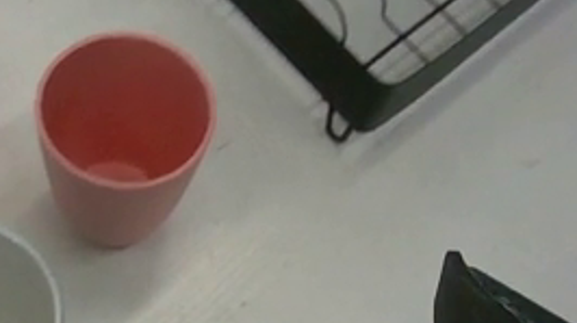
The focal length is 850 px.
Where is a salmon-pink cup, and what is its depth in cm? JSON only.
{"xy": [122, 111], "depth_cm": 42.8}
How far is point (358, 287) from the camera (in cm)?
46.3
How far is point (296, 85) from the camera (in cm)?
51.0
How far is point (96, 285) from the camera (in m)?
0.438
